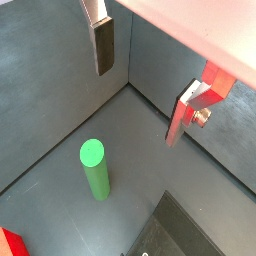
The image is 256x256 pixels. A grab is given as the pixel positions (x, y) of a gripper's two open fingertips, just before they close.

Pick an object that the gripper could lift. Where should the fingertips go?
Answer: [[77, 174], [112, 158]]

